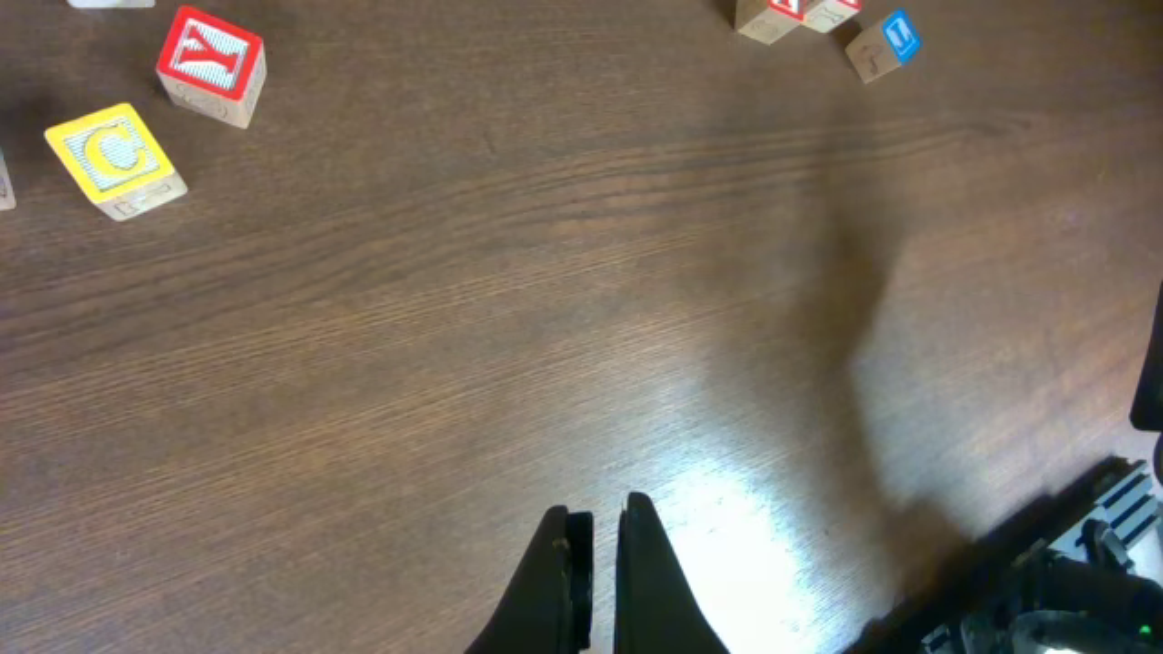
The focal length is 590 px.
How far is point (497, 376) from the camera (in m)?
0.307
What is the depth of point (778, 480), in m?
0.384
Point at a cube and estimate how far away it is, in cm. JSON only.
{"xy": [106, 148], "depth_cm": 21.8}
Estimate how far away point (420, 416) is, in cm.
29.0
